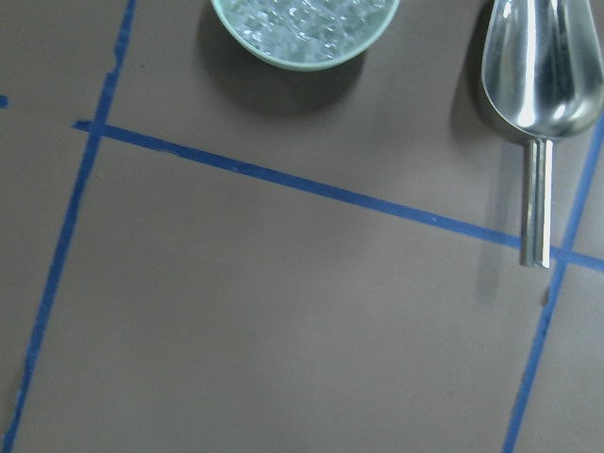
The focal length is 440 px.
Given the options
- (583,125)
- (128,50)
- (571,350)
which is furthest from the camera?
(571,350)

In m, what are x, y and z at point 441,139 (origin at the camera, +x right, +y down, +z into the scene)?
(0.115, -0.072, 0.365)

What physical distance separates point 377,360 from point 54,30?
372 mm

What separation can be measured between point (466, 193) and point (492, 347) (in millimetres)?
133

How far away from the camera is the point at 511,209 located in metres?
0.370

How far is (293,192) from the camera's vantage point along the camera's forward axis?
35.7cm

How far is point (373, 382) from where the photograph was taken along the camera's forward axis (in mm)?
365

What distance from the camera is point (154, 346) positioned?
352mm

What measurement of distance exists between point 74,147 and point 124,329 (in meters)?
0.150

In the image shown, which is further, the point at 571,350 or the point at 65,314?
the point at 571,350

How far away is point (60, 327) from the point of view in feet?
1.138

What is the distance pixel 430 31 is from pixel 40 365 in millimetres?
417

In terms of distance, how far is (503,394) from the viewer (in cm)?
37.3

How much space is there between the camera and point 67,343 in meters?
0.347

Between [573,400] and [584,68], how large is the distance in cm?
27.7

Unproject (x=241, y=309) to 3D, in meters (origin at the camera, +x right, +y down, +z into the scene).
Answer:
(-0.051, 0.069, 0.356)

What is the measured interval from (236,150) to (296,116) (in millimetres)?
57

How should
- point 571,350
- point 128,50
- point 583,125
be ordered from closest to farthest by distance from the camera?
1. point 583,125
2. point 128,50
3. point 571,350

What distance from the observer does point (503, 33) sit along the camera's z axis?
342 millimetres

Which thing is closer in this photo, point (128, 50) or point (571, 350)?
point (128, 50)

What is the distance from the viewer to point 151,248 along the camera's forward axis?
0.350 m

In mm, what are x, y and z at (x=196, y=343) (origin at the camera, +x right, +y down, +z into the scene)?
(-86, 96, 354)
